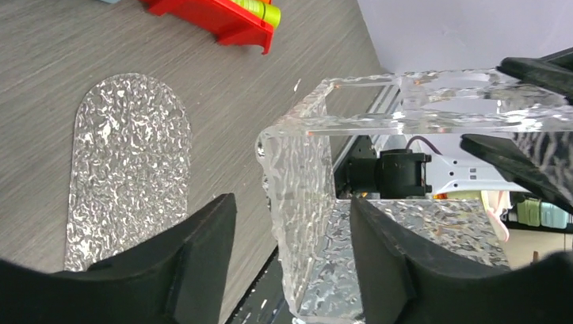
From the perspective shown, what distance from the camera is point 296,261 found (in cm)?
13.6

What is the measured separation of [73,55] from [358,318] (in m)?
0.32

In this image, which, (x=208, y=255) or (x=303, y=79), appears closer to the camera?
(x=208, y=255)

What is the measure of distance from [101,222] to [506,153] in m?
0.33

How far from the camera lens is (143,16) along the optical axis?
0.36 meters

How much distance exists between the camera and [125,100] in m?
0.34

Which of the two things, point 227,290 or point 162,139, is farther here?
point 227,290

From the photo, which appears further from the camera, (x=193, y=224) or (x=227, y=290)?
(x=227, y=290)

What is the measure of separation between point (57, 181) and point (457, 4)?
699 millimetres

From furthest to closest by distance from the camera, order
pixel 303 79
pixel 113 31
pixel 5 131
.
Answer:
pixel 303 79, pixel 113 31, pixel 5 131

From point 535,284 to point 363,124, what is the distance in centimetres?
8.9

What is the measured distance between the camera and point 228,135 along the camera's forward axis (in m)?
0.44

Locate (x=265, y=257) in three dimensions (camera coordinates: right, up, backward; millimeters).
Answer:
(-29, -133, -479)

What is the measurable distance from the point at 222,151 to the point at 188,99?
0.08 meters

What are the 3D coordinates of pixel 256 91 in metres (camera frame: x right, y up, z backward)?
(-0.041, 0.098, -0.475)

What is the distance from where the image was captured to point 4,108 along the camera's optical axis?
0.27 m

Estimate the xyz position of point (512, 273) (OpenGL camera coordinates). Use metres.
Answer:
(0.028, -0.014, -0.042)

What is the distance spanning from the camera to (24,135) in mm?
282

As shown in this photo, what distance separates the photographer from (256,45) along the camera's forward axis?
0.48 metres

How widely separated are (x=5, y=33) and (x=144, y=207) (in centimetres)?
18.6

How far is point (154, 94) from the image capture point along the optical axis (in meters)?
0.36

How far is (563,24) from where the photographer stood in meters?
0.57

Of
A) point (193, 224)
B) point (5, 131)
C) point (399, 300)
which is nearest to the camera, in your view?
point (399, 300)
